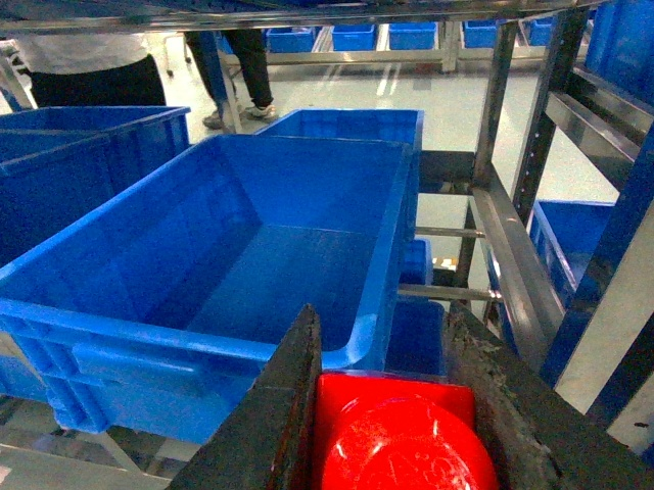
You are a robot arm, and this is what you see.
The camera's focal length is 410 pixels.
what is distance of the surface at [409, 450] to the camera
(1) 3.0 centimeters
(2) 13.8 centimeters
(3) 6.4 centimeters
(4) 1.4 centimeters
3
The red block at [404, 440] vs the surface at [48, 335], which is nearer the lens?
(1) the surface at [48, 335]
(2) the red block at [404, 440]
2
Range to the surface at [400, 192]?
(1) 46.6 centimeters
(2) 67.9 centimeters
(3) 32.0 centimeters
1
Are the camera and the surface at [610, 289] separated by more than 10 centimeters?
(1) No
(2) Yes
2
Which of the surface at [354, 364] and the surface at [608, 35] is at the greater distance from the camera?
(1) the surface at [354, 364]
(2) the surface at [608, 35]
2
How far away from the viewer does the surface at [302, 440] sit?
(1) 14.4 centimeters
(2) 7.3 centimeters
2
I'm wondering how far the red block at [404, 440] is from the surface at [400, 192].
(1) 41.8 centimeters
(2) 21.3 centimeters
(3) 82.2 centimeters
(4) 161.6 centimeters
1
